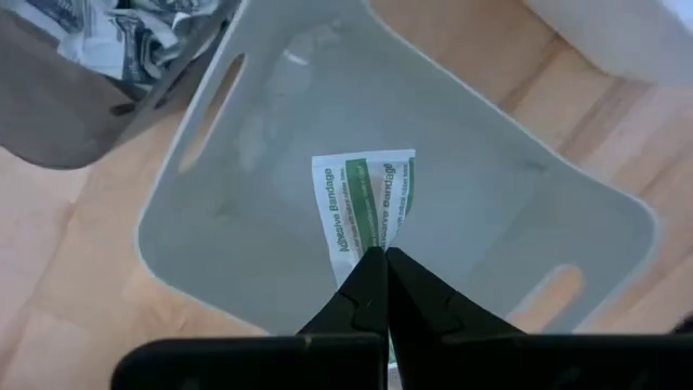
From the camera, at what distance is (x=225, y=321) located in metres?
0.25

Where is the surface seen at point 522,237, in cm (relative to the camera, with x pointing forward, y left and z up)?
(23.1, -11.5, -2.6)

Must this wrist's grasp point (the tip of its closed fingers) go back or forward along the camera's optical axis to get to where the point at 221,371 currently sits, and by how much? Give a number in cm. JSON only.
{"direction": "back", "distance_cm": 7.4}

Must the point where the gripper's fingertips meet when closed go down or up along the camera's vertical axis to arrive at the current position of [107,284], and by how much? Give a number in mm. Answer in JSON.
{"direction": "down", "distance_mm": 39}

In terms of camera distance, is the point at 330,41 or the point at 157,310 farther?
the point at 157,310

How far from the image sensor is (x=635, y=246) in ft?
0.77

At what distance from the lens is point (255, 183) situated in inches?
8.36

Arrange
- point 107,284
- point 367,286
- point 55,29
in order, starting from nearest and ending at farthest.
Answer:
point 367,286
point 55,29
point 107,284

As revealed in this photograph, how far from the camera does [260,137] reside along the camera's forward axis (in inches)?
7.94

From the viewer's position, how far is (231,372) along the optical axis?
35 millimetres

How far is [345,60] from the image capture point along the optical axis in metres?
0.19

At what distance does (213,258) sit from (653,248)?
0.29m

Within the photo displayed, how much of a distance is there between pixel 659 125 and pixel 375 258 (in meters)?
0.22

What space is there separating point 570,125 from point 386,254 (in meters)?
0.17

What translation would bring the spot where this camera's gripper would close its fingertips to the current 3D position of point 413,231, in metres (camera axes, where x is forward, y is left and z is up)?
(0.117, -0.031, -0.002)

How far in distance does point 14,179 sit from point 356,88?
21.0 centimetres

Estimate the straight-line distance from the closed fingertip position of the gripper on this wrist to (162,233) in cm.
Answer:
11.3

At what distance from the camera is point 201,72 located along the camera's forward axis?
0.19 m

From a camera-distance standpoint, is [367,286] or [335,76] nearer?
[367,286]

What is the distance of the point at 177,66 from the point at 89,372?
0.799 ft

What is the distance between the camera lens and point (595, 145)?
0.21 m

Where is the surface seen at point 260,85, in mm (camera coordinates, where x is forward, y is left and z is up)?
(191, 49, 62)

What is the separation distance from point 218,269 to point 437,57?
0.17 meters

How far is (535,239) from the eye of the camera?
0.23 metres

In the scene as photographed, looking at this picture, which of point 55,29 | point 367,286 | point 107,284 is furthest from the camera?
point 107,284

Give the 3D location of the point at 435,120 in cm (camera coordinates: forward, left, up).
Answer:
(20.0, -4.9, 4.5)

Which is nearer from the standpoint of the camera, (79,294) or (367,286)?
(367,286)
